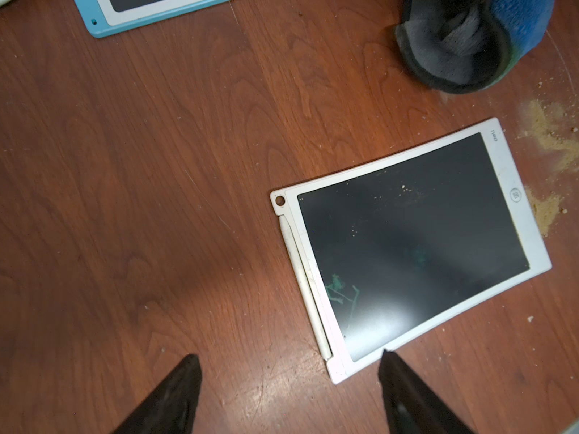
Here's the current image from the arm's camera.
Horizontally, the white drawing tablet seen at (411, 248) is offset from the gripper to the right.
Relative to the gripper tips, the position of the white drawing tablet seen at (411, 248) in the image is higher.
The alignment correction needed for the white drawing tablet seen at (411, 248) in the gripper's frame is 0.11 m right and 0.03 m down.
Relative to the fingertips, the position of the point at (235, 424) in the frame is lower.
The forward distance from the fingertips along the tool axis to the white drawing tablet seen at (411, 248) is 0.13 m.
